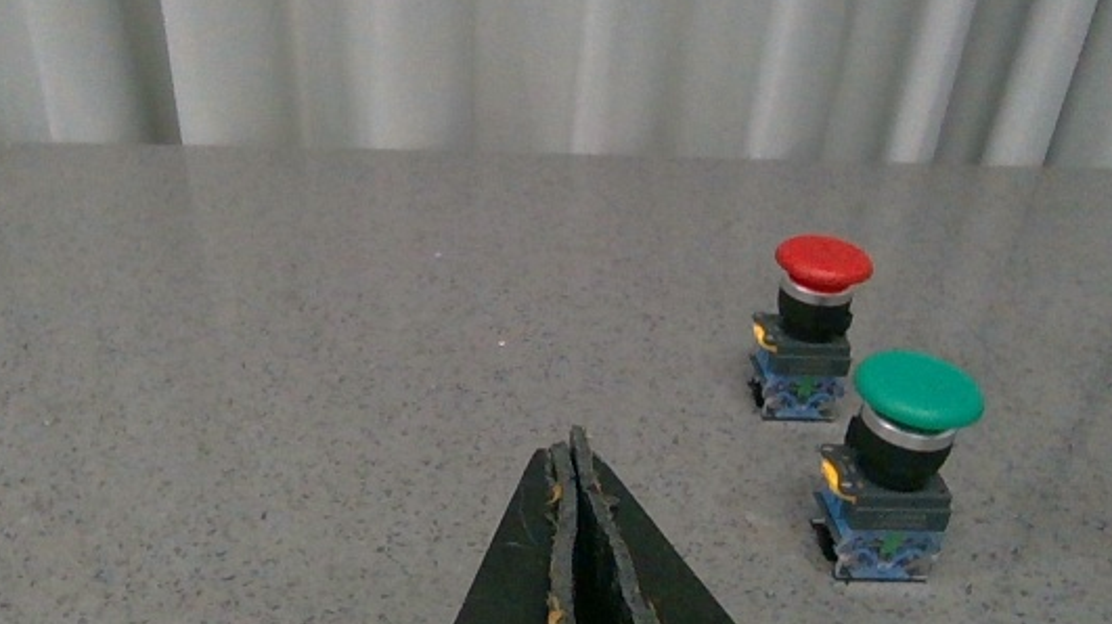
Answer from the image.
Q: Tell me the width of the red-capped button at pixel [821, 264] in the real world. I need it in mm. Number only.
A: 37
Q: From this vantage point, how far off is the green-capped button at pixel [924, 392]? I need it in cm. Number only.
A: 25.9
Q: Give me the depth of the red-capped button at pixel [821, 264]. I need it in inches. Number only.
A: 13.4
